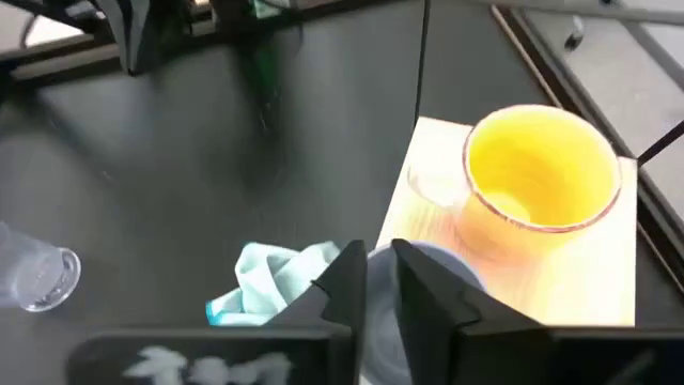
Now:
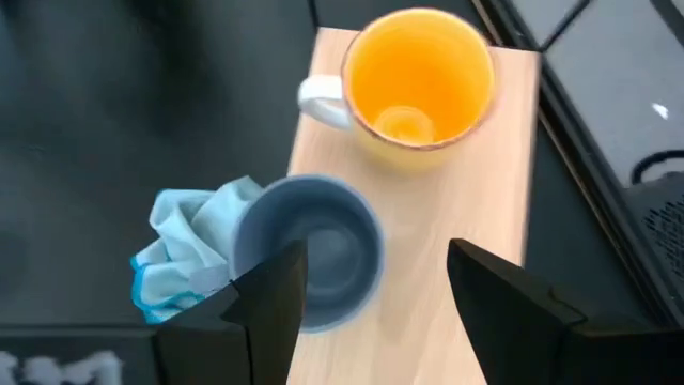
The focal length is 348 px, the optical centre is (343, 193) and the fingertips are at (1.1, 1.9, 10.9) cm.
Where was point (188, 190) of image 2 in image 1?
[274, 246]
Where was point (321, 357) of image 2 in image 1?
out of view
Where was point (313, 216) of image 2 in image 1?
[394, 293]
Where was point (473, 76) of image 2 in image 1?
[594, 171]
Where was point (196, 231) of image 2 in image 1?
[277, 285]
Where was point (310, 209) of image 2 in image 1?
[395, 283]
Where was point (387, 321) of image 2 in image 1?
out of view
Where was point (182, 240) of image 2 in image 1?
[262, 291]
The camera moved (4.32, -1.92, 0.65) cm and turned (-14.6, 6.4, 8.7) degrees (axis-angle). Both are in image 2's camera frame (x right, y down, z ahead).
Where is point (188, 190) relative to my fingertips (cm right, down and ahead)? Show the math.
Match in image 1: (274, 246)
Lens distortion: small
Without the rotation = (274, 246) rotated by (14.6, -6.4, -8.7) degrees = (236, 170)
Parallax in x = 236 - 188 = 48 px
Pixels from centre = 236 - 343 = -107 px
Depth = (focal length * move right - pixels from centre * move ahead) / parallax = (348 * 4.32 - (-107) * 0.65) / 48 = (1503.36 - (-69.55)) / 48 = 1572.91 / 48 = 32.8 cm
Right of the camera = (x - centre x) * depth / focal length = (188 - 343) * 32.8 / 348 = -14.6 cm
Down from the camera = (y - centre y) * depth / focal length = (190 - 193) * 32.8 / 348 = -0.3 cm
From the fingertips = (right, down, depth) - fingertips = (-14.6, -0.3, 32.8) - (1.1, 1.9, 10.9) = (-15.7, -2.2, 21.9) cm
Between the fingers? no
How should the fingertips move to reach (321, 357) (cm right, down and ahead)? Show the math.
Match in image 1: out of view, so can't triangulate
Depth ≈ 26.4 cm
Right of the camera ≈ -1.7 cm
Down from the camera ≈ 12.6 cm
From the fingertips = (right, down, depth) - fingertips = (-1.7, 12.6, 26.4) - (1.1, 1.9, 10.9) = (-2.8, 10.7, 15.5) cm
Between the fingers? no
